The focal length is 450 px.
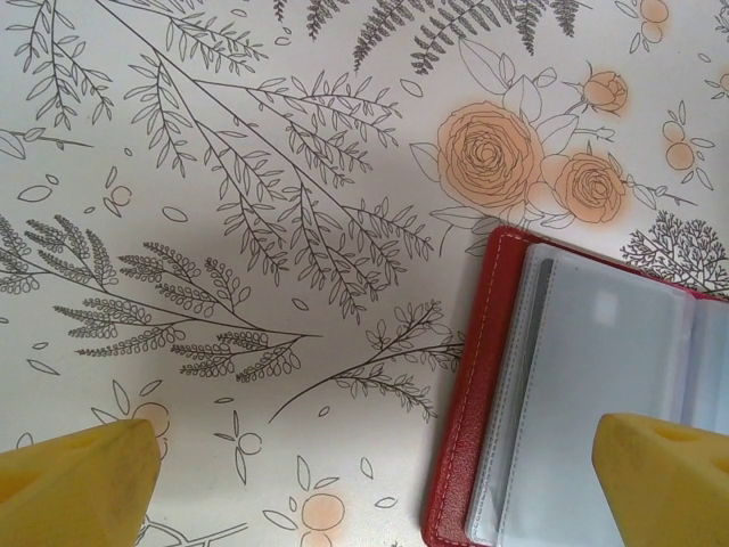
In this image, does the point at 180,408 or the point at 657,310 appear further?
the point at 657,310

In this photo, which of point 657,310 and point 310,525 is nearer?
point 310,525

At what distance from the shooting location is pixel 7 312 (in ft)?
0.410

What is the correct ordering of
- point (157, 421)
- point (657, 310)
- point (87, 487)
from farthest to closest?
point (657, 310), point (157, 421), point (87, 487)

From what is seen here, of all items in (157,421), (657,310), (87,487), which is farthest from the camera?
(657,310)

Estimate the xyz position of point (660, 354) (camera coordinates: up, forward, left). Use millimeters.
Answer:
(-28, 154, -102)

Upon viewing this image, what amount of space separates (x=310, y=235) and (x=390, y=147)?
1.61 inches

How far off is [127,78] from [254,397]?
4.23 inches

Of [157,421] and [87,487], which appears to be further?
[157,421]

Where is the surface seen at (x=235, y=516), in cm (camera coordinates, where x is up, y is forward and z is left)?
(-7.1, 12.9, 3.9)

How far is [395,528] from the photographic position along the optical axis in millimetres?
137

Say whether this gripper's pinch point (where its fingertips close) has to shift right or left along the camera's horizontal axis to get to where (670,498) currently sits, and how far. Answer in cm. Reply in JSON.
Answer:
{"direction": "right", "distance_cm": 4.7}

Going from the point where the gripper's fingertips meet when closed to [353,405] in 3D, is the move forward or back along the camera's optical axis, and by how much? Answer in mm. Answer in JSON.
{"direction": "forward", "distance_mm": 45}

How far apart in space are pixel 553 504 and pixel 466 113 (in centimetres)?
13.5

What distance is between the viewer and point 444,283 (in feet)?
0.488

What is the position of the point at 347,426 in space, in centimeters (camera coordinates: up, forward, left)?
(-4.7, 13.8, 0.6)

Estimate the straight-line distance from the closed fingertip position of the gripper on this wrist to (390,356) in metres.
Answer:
0.050

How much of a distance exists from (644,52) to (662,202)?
2.40 inches

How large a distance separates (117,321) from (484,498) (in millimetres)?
123

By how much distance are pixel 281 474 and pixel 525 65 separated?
0.542ft

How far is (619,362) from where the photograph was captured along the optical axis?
149mm

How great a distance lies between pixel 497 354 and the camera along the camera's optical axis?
0.467 feet

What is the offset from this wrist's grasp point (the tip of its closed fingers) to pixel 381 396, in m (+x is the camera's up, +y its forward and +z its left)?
(-0.004, 0.047, -0.002)

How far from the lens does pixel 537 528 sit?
13.8 cm

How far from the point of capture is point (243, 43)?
0.480 ft

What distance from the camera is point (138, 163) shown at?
0.446 ft

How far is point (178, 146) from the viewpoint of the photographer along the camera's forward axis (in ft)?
0.455
